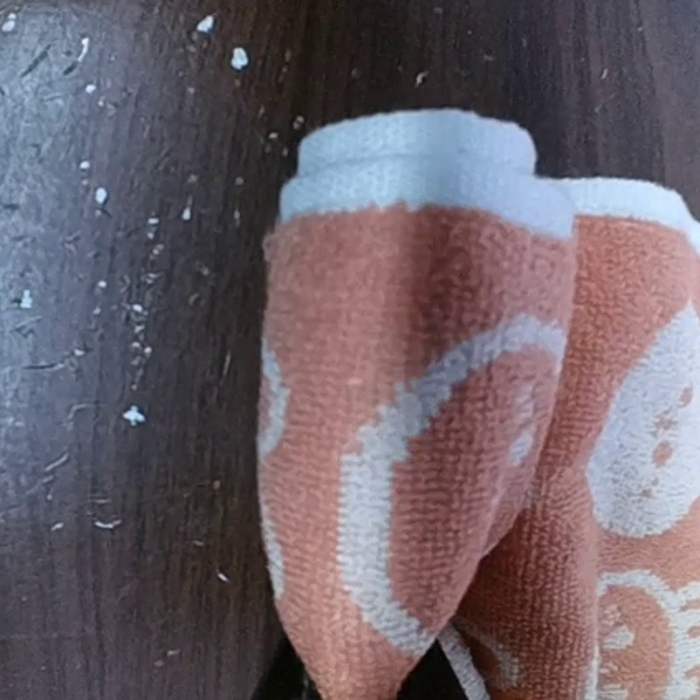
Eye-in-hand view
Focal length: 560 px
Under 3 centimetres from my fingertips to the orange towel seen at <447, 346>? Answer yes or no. no
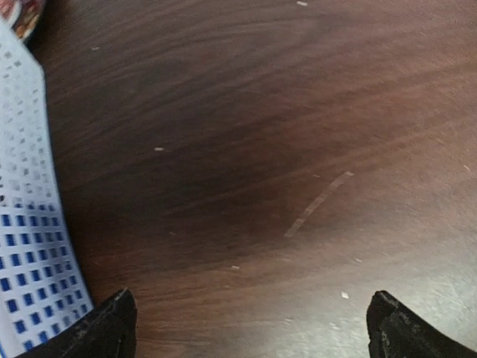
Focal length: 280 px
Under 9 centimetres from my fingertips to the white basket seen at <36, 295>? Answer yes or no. no
